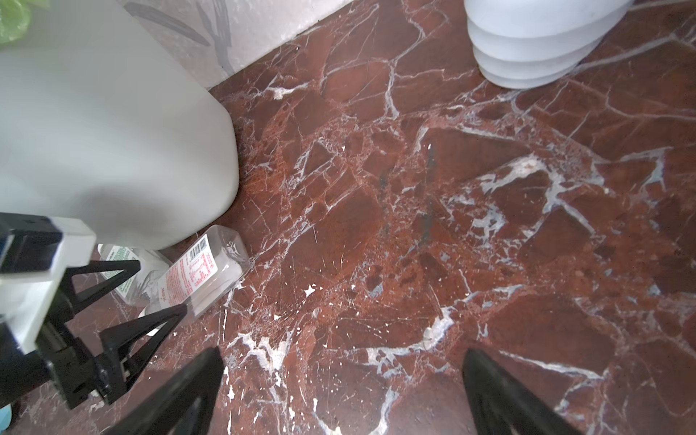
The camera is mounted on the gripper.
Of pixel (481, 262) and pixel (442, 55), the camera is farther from pixel (442, 55).
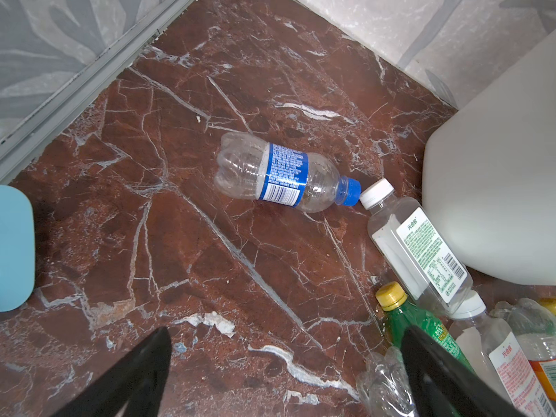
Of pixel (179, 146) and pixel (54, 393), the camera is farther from pixel (179, 146).
